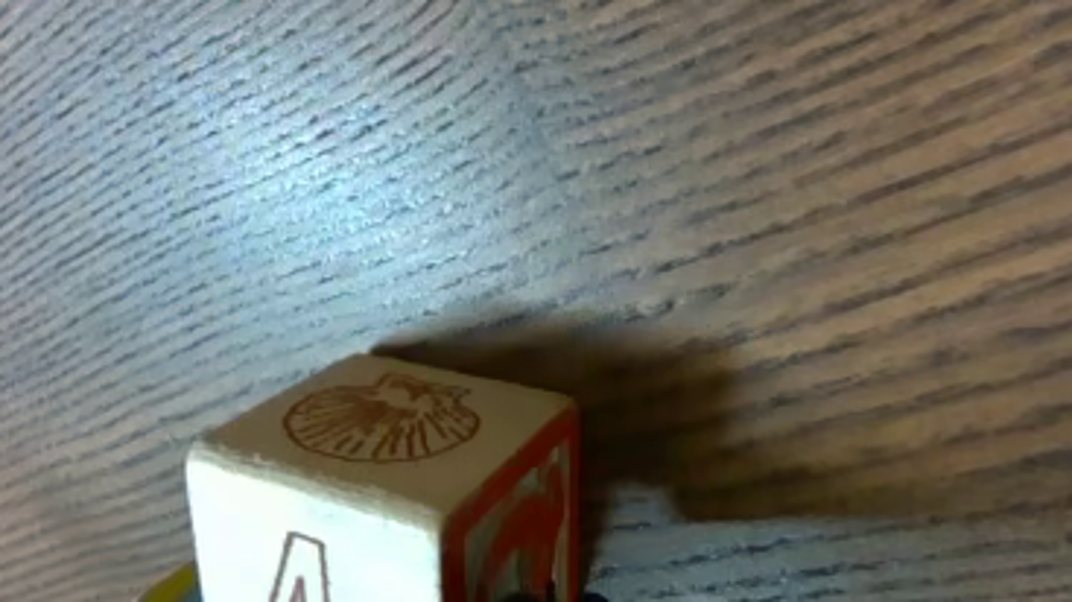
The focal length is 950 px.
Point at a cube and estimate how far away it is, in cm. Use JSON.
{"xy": [387, 483], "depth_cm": 8.7}
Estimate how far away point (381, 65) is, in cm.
10.6
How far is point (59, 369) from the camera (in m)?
0.148
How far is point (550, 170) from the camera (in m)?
0.101
